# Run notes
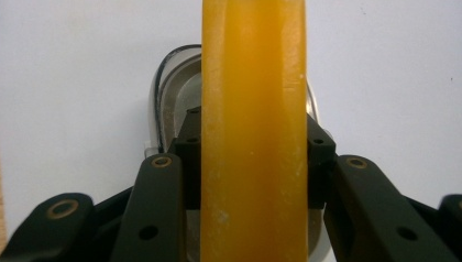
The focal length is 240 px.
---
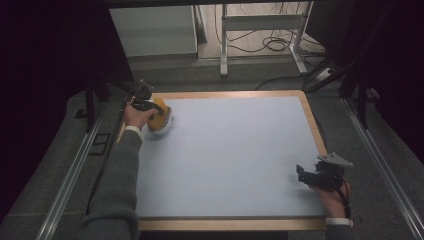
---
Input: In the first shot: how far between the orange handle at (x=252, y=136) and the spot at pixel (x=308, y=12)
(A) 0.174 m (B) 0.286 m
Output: (A)
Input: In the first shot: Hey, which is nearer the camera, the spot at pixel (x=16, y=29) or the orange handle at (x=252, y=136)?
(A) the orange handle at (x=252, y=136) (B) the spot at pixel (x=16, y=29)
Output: (A)
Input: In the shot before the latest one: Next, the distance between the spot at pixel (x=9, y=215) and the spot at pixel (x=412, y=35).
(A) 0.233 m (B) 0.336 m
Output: (B)
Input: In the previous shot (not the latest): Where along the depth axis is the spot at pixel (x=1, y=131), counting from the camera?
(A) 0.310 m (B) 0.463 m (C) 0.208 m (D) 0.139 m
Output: (D)
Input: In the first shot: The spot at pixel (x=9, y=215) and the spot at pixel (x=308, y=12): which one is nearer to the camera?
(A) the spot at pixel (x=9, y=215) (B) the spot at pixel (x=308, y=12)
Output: (A)
